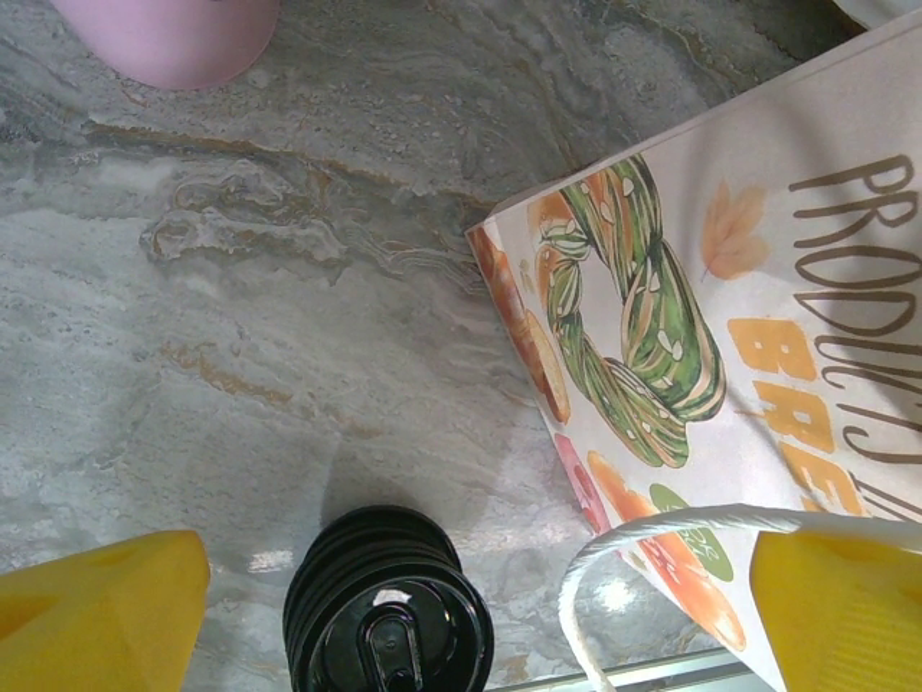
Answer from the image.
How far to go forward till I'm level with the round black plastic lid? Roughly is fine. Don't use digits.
eleven centimetres
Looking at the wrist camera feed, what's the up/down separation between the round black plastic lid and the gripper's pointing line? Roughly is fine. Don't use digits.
down by fifteen centimetres
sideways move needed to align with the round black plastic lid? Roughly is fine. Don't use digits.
left by four centimetres
